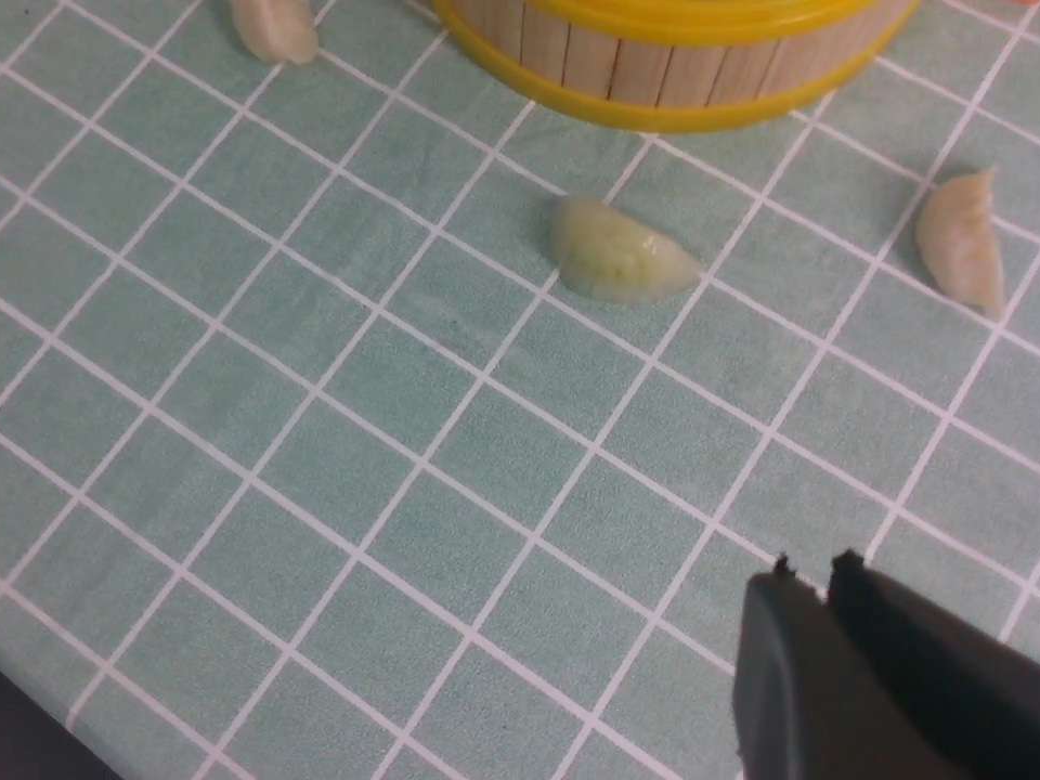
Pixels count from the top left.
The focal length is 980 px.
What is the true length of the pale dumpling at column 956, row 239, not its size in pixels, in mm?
Around 45 millimeters, longest side.

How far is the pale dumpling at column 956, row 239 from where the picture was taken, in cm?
It's about 34.7 centimeters away.

